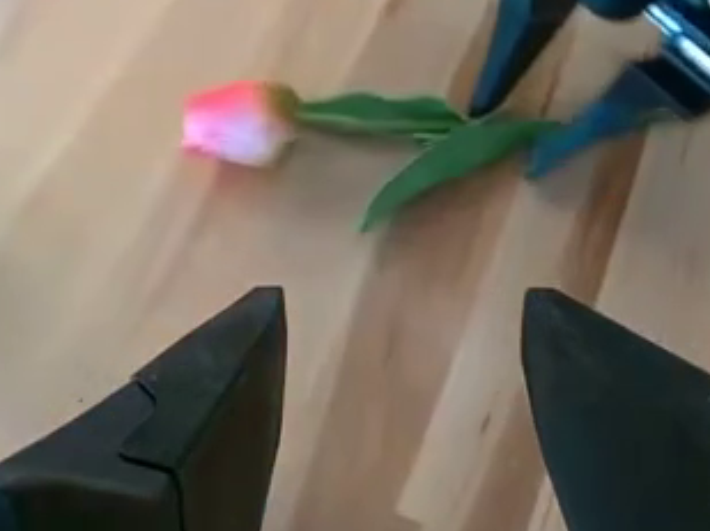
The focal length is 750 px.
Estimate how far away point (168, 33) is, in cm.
33.4
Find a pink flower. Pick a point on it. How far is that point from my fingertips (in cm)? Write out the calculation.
Where the fingertips would meet: at (414, 329), depth ≈ 11.0 cm
Pink flower: at (235, 113), depth ≈ 28.6 cm
Forward = object depth − fingertip depth = 28.6 − 11.0 = 17.6 cm
Right of the fingertips ≈ -5.2 cm
Down from the fingertips ≈ -5.2 cm
Straight-line distance = √(forward² + right² + down²) = √(17.6² + (-5.2)² + (-5.2)²) = 19.1 cm
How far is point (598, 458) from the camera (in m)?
0.081
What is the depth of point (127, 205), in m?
0.297
